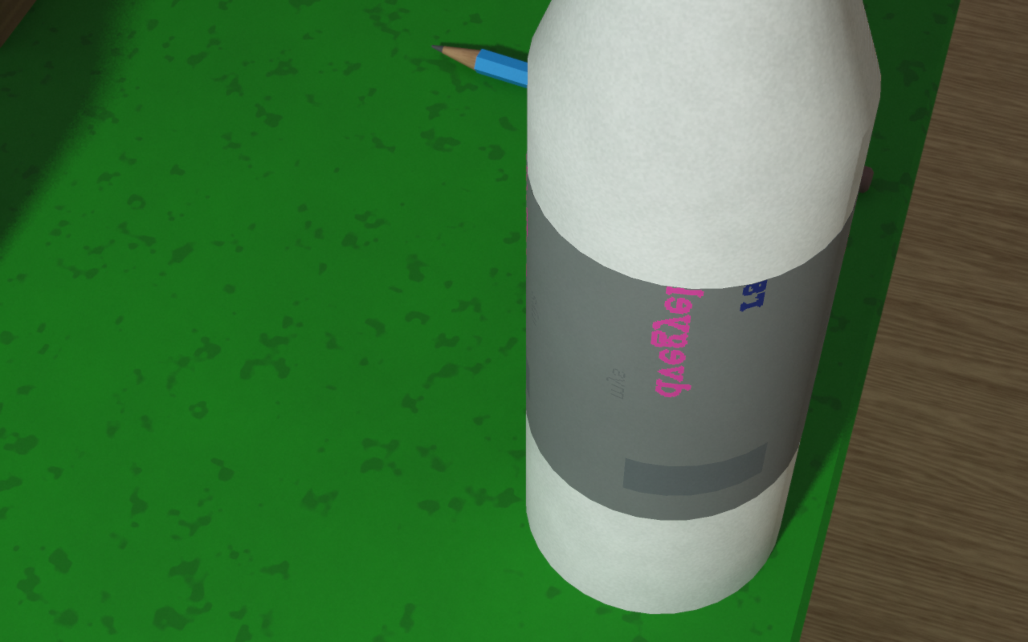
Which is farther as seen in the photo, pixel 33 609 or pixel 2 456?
pixel 2 456

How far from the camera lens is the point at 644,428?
319 millimetres

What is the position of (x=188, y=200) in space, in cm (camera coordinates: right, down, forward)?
(-8.8, -3.3, 45.3)

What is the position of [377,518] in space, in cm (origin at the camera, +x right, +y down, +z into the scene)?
(-3.2, 4.6, 39.1)

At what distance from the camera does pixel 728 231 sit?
0.273 metres

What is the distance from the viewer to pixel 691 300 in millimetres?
287

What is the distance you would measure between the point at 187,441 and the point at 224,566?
37 mm

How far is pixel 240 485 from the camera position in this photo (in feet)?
1.302

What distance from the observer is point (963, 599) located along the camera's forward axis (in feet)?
3.550

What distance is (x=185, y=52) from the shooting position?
48.9cm

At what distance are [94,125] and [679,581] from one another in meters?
0.218

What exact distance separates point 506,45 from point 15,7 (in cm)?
14.4

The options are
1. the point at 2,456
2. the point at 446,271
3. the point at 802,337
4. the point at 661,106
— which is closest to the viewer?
the point at 661,106

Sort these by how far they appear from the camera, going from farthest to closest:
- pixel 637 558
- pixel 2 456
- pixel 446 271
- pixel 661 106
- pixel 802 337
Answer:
pixel 446 271 → pixel 2 456 → pixel 637 558 → pixel 802 337 → pixel 661 106

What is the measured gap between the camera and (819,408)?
41.0cm

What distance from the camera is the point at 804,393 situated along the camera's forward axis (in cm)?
33.1

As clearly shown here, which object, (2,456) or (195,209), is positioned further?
(195,209)

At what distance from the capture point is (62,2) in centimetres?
50.3

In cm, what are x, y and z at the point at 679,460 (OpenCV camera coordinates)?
(3.2, 2.7, 32.6)

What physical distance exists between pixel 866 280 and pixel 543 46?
0.182m

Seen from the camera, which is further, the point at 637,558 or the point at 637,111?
the point at 637,558

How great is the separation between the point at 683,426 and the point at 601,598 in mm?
73
